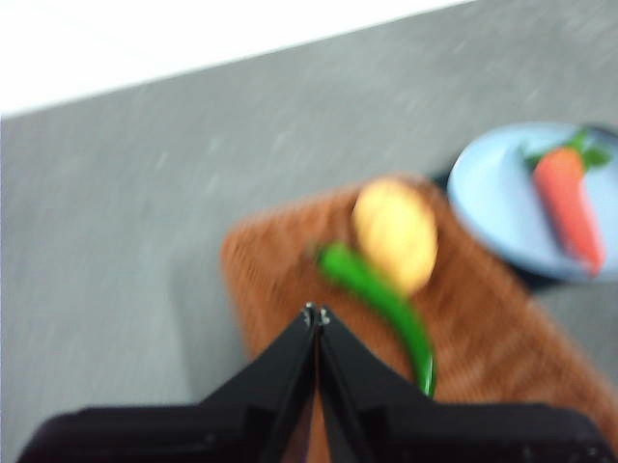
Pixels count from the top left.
Input: Someone meant to say 'the right one' of the green pepper at (342, 265) and the carrot, as the camera sees them, but said 'the left one' by mistake. Which did they intend, the carrot or the green pepper at (342, 265)?
Output: the carrot
Input: If a robot told to pick up whichever of the carrot or the green pepper at (342, 265) is on the left grabbed the wrong one, which did it grab?
Output: the carrot
Input: To drop the wicker basket at (500, 351) out of the shot soonest, which way should the camera pan, left or right?
Output: left
